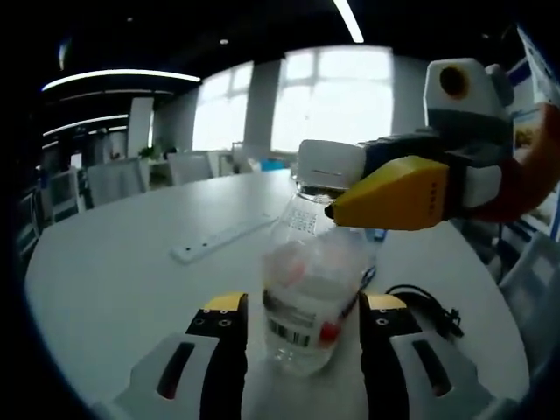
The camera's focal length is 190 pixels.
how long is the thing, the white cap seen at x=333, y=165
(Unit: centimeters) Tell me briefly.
2.9 cm or so.
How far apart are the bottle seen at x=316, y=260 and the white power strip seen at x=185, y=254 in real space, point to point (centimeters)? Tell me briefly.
I get 28.1 cm.
